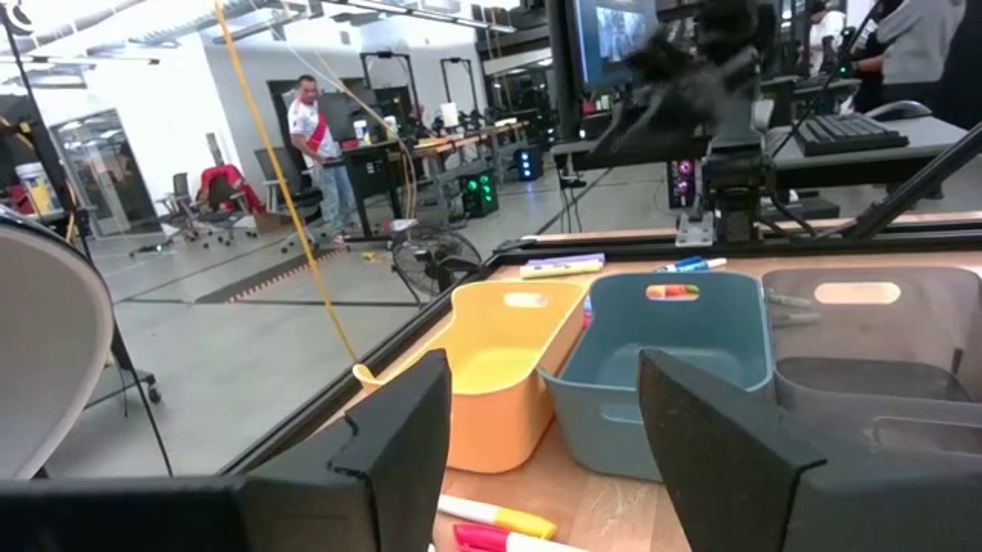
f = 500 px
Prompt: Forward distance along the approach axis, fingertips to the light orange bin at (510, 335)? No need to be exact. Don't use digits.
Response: Fifteen inches.

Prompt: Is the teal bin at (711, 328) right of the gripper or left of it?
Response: Right.

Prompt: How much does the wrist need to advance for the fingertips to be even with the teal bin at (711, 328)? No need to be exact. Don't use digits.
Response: Twelve inches.

